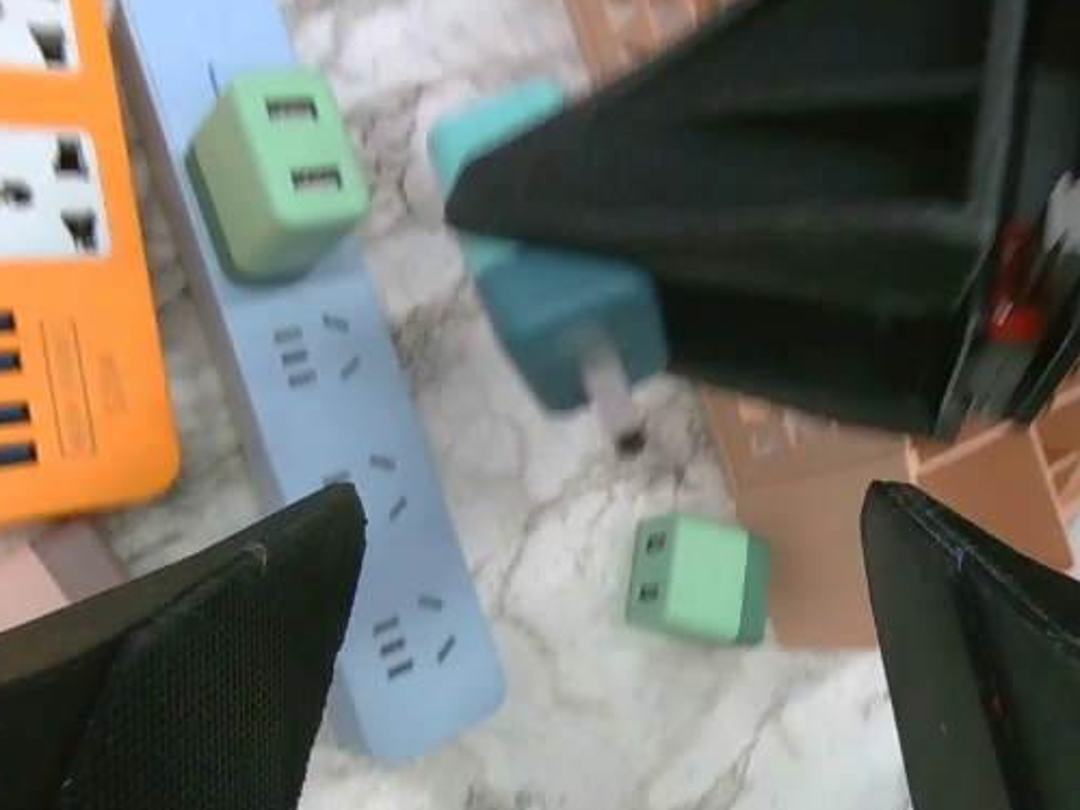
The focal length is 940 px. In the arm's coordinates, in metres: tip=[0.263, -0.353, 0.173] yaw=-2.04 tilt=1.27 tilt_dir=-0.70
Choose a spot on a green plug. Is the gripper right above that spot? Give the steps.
Green plug: pixel (275, 170)
Spot straight below the gripper: (292, 591)
Error right in the image ≈ -0.037 m
Error up in the image ≈ 0.089 m
Image right, in the arm's axes = (cos(yaw), sin(yaw)) = (cos(-2.04), sin(-2.04)) = (-0.452, -0.892)
Image up, in the arm's axes = (-sin(yaw), cos(yaw)) = (0.892, -0.452)
Move = error right × image right + error up × image up = -0.037 × (-0.452, -0.892) + 0.089 × (0.892, -0.452) = (0.096, -0.007) m
Target = tip + move = (0.263, -0.353) + (0.096, -0.007) = (0.359, -0.360) m
Distance to move = √(0.096² + (-0.007)²) = 0.096 m
Lined up (within 0.02 m)? 0.096 ≥ 0.02, so no
